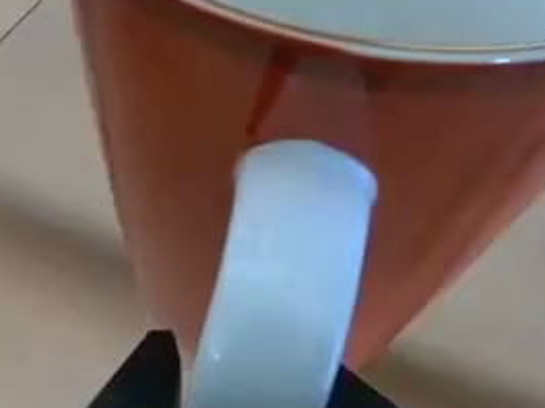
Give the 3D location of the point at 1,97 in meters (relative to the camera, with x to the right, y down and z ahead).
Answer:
(-0.131, -0.052, 0.314)

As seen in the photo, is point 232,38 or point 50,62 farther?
point 50,62

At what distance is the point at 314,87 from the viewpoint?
0.286 ft

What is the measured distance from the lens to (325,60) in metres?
0.085

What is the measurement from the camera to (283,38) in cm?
8.3

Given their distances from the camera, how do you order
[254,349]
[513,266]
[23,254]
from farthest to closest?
[23,254] > [513,266] > [254,349]

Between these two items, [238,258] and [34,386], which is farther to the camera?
[34,386]

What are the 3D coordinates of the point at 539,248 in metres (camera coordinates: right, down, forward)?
(0.103, 0.018, 0.289)

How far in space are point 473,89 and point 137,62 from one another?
0.145ft

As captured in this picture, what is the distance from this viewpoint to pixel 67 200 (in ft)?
0.915

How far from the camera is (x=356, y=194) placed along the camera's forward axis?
0.292 ft

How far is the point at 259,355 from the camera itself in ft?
0.244

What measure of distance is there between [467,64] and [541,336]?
199 millimetres

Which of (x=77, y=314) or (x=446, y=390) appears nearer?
(x=446, y=390)

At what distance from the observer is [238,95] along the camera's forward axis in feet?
0.296

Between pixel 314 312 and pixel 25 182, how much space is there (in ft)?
0.770

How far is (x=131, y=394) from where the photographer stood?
76mm

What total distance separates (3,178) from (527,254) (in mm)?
218

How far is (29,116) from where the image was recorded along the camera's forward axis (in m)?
0.308

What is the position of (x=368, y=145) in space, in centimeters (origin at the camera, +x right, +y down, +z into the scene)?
(1.2, -0.8, 9.5)

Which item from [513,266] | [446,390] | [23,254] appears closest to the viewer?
[446,390]
